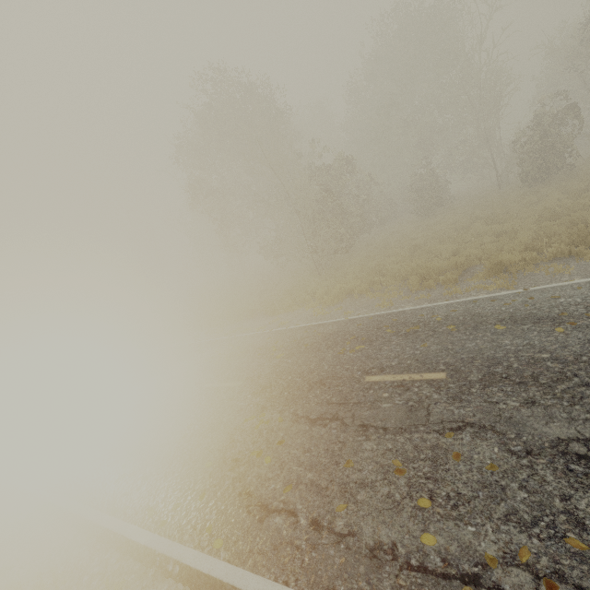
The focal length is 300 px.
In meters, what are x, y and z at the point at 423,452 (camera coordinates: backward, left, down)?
(-4.05, -1.77, 2.16)

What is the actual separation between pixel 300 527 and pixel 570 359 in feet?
15.5

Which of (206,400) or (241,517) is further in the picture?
(206,400)

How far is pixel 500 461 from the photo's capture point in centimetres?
356

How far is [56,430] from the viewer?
32.0 ft

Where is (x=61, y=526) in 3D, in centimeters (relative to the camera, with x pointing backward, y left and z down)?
(-562, 445, 441)

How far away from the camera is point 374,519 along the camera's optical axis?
138 inches

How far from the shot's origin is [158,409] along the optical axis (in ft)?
27.3

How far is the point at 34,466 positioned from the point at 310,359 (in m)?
8.03

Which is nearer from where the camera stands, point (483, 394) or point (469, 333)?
point (483, 394)

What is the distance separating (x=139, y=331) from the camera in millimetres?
20641

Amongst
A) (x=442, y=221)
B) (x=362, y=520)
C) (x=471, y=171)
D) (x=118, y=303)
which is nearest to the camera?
(x=362, y=520)

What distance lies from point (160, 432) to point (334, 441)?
4593mm

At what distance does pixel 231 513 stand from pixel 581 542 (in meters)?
4.01

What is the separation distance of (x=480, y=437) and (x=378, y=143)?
29.8 metres

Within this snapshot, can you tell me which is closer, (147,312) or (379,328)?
(379,328)

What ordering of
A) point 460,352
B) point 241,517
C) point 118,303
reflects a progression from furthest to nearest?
point 118,303 → point 460,352 → point 241,517

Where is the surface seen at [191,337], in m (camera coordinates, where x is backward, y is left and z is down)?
(-15.62, 5.49, 2.27)

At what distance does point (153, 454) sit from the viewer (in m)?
6.43

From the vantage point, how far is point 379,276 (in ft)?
43.1

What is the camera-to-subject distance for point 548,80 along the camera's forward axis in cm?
2806

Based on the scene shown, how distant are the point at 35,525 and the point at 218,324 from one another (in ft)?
34.7
